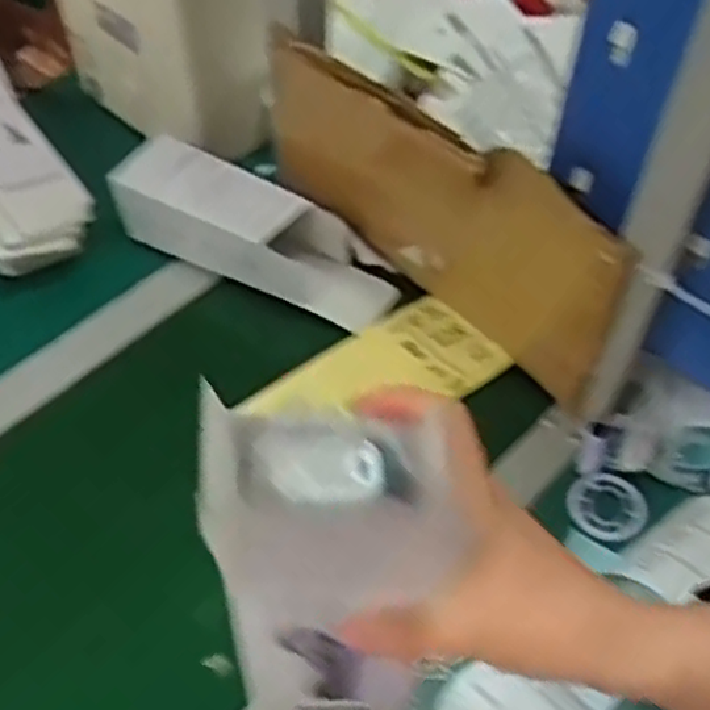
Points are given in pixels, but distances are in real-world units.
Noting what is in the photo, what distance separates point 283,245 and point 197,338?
0.115 meters

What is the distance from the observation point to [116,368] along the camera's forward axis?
77.2 cm

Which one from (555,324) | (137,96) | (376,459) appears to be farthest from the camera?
(137,96)

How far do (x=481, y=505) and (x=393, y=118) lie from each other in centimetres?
43.7

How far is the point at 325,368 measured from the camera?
2.528ft

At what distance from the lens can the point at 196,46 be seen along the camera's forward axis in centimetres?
80.1

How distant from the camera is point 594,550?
638mm

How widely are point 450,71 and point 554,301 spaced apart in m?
0.228

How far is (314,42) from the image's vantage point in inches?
28.72

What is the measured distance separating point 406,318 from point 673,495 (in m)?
0.271

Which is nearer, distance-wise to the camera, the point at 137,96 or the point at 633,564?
the point at 633,564

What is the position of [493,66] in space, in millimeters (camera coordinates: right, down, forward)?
(119, -239, 774)

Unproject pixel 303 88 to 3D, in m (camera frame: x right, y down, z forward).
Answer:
(-0.039, -0.207, 0.732)

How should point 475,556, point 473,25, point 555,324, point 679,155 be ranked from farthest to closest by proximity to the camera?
point 473,25 > point 555,324 > point 679,155 > point 475,556

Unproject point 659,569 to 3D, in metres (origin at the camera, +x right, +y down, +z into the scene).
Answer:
(0.201, 0.142, 0.554)

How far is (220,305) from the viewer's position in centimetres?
77.4

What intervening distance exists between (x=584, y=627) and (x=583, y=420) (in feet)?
1.404

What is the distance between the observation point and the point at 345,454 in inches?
12.79

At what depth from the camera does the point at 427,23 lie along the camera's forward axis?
0.805 m

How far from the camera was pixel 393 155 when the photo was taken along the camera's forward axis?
2.282 ft

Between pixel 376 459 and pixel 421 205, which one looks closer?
pixel 376 459

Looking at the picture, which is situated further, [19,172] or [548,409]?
[19,172]
